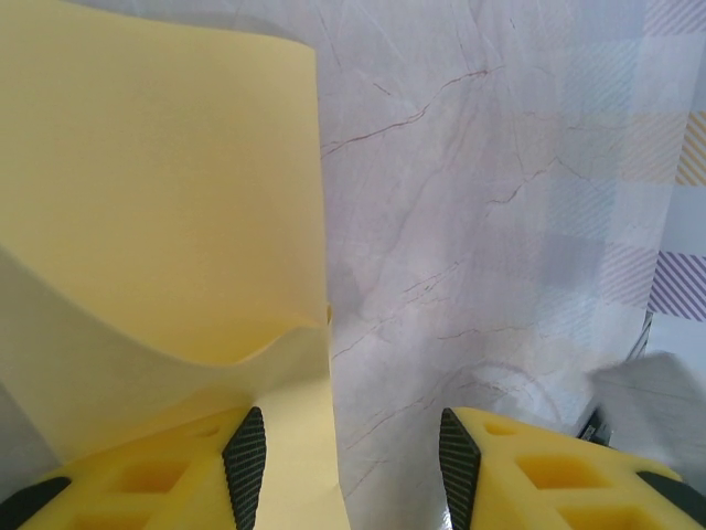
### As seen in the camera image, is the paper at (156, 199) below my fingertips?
No.

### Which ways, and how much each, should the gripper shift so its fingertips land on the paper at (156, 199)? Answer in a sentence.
Relative to the jaws and in their own frame, the paper at (156, 199) is 3.2 centimeters to the left, 5.1 centimeters up and 0.1 centimeters forward.

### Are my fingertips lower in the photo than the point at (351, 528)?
No.

